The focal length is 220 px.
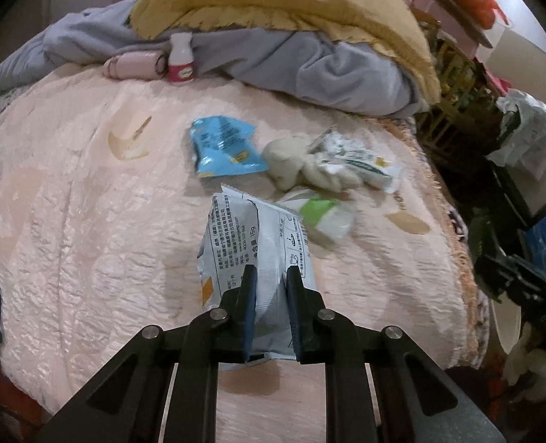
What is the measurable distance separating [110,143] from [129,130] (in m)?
0.044

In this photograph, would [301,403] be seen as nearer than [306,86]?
Yes

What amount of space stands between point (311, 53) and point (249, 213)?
311mm

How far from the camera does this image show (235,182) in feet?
0.801

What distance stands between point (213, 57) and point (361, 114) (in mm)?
300

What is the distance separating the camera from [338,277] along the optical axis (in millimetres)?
197

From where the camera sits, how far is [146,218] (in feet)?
0.636

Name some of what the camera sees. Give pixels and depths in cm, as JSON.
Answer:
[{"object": "blue wrapper", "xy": [223, 146], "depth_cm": 24.4}, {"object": "grey blanket", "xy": [310, 63], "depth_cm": 27.9}, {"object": "small green-labelled packet", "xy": [324, 215], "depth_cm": 21.2}, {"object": "crumpled tissue", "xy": [292, 161], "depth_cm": 22.3}, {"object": "pink roll", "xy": [133, 63], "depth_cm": 29.7}, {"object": "grey-white printed wrapper", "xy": [238, 233], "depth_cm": 13.8}]

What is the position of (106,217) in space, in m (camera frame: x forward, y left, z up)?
(0.176, 0.165, 0.004)

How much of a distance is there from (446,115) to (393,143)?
0.892m

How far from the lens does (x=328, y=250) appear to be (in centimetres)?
21.4

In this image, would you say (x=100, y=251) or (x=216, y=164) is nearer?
(x=100, y=251)

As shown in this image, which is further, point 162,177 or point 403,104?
point 403,104

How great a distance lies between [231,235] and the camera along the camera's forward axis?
0.138m

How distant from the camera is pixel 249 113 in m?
0.319

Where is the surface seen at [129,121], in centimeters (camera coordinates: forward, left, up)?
(25.9, 21.6, 15.0)

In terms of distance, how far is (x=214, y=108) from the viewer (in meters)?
0.310

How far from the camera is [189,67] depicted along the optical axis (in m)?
0.326
